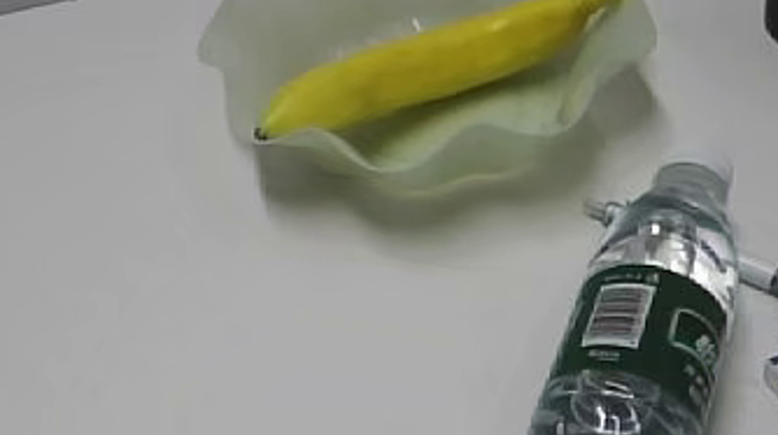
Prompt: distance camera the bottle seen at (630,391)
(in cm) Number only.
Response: 38.0

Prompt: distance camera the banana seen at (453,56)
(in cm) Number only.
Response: 55.6

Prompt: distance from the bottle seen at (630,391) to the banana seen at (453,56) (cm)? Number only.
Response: 24.1

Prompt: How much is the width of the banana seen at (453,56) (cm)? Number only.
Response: 3.1

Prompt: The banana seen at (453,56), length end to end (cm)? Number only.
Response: 17.5

